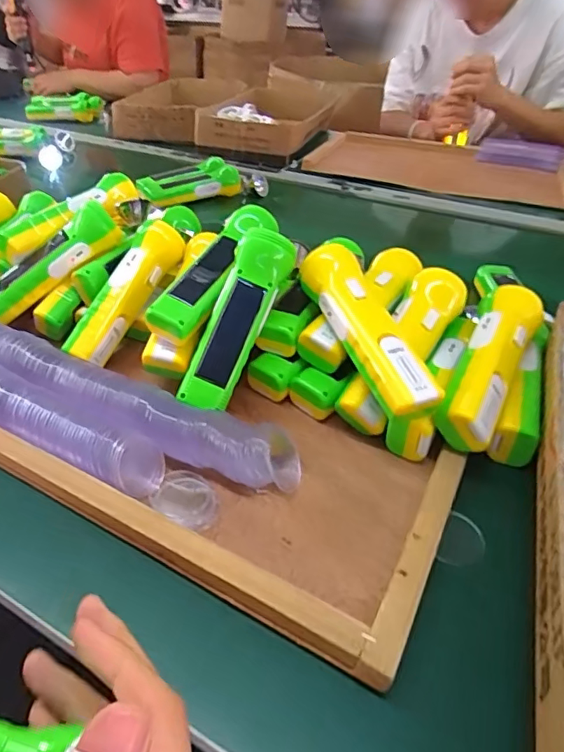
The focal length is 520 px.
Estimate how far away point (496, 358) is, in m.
0.408
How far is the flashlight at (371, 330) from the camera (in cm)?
42.4
